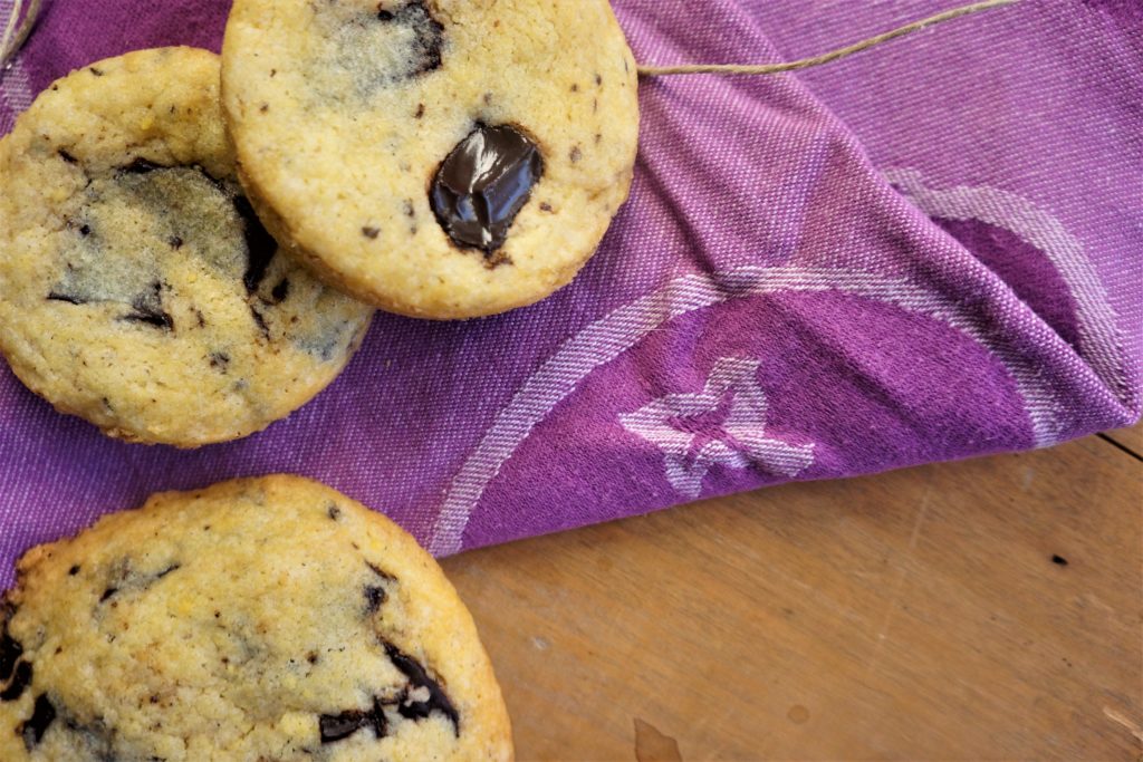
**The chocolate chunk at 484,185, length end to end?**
1.9 centimeters.

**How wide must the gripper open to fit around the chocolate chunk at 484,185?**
1.4 centimeters.

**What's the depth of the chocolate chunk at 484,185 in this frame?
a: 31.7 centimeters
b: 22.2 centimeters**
b

